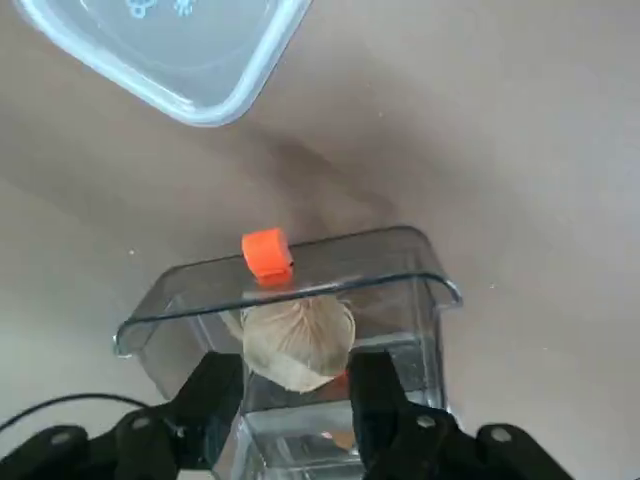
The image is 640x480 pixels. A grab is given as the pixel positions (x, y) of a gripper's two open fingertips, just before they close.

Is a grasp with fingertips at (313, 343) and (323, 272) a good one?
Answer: No

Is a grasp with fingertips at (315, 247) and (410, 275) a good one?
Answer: No

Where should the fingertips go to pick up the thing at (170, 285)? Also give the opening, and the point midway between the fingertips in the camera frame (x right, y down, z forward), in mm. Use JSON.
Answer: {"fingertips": [[318, 302], [324, 219]], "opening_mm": 47, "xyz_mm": [-1, 9, 184]}

